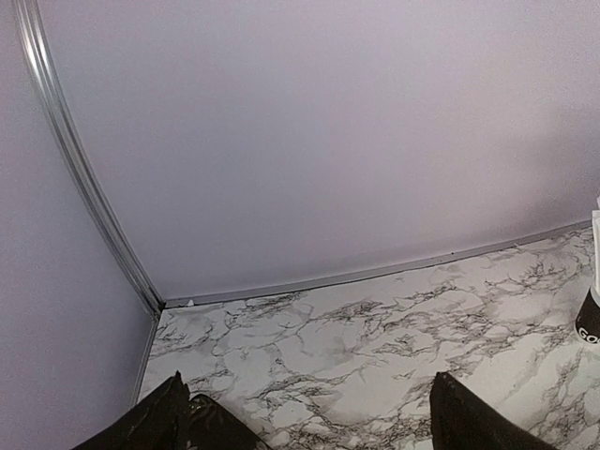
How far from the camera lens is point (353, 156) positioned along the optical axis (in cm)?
49.4

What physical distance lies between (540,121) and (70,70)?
829 millimetres

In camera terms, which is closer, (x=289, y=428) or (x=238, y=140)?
(x=289, y=428)

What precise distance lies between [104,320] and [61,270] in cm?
13.0

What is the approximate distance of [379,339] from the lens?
1.554 ft

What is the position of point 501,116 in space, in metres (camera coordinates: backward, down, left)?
(-0.458, -0.201, -0.342)

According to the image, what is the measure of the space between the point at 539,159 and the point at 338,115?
0.421m

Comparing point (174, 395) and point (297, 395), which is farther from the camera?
point (297, 395)

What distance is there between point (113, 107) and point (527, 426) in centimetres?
76.8

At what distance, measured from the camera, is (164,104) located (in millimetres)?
425

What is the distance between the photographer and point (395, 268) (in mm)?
598

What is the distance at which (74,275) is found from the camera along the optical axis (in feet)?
1.384

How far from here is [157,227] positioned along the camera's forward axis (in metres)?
0.544

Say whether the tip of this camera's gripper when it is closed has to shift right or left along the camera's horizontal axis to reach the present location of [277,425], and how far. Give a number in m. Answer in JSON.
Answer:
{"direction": "left", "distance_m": 0.040}

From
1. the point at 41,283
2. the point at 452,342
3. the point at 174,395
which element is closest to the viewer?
the point at 174,395

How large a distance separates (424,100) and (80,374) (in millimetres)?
690

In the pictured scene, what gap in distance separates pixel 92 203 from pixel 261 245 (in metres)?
0.326

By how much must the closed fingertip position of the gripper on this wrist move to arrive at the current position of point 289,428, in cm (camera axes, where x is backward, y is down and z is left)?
(-28.4, 21.7, 2.4)

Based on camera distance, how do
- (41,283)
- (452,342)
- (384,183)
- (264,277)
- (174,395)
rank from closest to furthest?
(174,395) < (41,283) < (452,342) < (384,183) < (264,277)

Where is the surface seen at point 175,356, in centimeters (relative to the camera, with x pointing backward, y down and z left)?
(-50.3, 22.3, 23.2)

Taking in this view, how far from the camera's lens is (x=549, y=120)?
0.456 metres

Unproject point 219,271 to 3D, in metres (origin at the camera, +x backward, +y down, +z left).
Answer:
(-0.609, 0.079, 0.170)

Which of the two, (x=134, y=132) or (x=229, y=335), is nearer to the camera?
(x=134, y=132)

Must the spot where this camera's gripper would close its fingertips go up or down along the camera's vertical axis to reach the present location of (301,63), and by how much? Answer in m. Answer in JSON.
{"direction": "up", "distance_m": 0.293}

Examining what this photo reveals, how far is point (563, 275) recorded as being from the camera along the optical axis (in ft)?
1.575

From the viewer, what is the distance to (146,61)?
1.260 feet

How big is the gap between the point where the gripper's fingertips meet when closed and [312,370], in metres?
0.390
